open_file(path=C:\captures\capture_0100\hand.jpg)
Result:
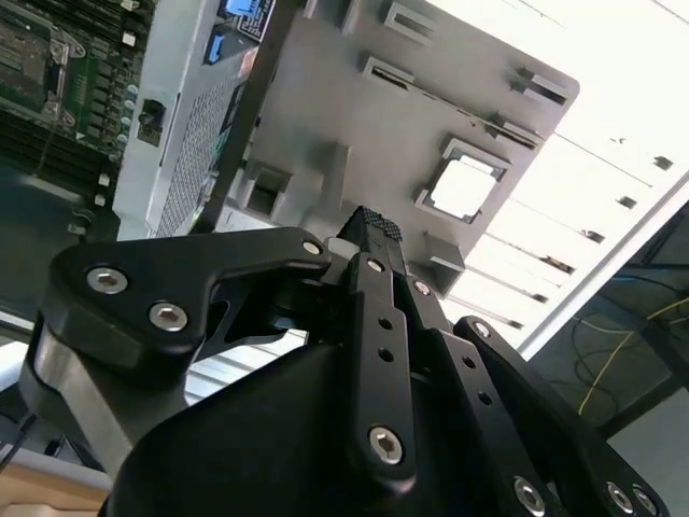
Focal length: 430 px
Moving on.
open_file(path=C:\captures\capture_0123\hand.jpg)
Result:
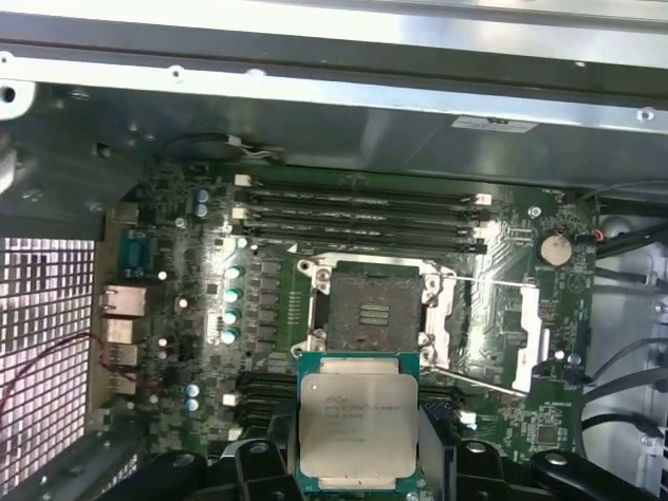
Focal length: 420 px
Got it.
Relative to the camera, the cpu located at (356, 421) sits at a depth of fifteen centimetres.
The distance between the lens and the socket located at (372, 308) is twenty-seven centimetres.
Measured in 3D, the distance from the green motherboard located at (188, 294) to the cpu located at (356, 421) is sixteen centimetres.
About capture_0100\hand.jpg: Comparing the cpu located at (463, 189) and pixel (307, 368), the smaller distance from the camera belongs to pixel (307, 368).
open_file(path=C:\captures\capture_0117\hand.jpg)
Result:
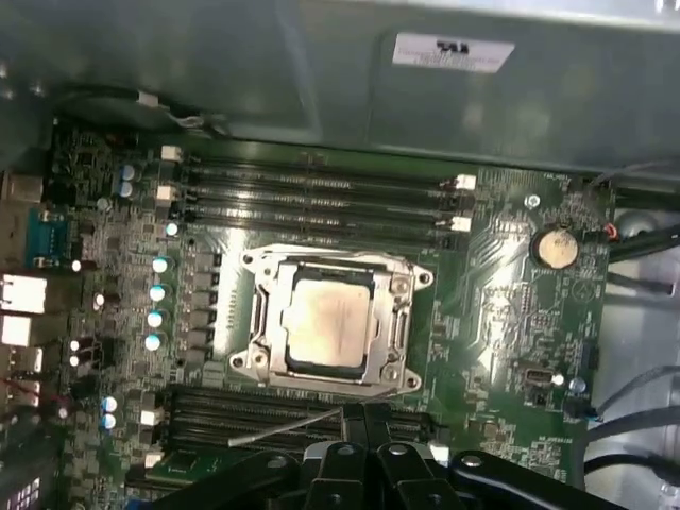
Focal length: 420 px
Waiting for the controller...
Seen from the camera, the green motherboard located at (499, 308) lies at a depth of twenty-three centimetres.
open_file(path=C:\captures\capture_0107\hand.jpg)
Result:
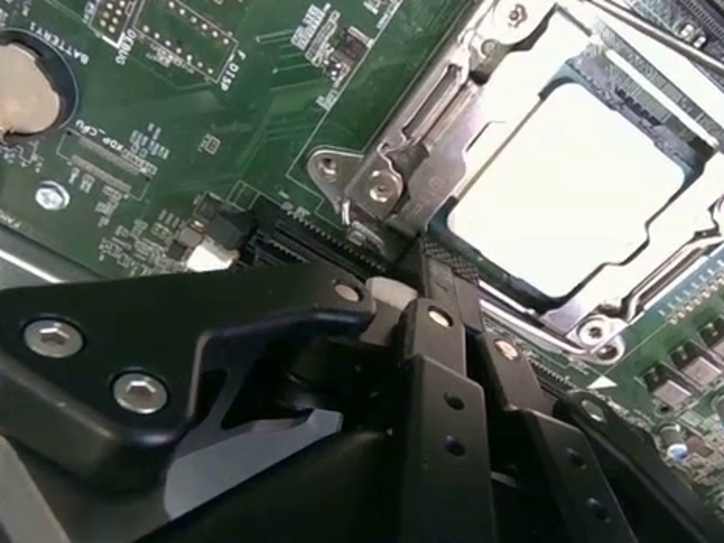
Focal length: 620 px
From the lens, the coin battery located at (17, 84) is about fourteen centimetres away.
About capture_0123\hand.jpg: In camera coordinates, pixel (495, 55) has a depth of twelve centimetres.
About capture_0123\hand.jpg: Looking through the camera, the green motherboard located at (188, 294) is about twenty-seven centimetres away.
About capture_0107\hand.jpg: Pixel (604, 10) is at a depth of twelve centimetres.
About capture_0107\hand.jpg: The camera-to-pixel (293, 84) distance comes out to fourteen centimetres.
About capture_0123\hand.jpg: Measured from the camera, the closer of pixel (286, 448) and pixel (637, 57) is pixel (286, 448).
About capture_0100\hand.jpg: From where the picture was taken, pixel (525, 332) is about forty-five centimetres away.
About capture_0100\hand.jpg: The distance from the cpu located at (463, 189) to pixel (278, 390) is thirty-one centimetres.
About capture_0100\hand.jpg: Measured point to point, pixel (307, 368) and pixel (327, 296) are three centimetres apart.
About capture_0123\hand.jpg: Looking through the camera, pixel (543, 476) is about ten centimetres away.
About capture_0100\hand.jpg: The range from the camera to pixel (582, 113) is thirty-three centimetres.
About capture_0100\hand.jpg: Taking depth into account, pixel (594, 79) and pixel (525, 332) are twenty-five centimetres apart.
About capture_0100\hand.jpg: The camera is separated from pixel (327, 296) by twelve centimetres.
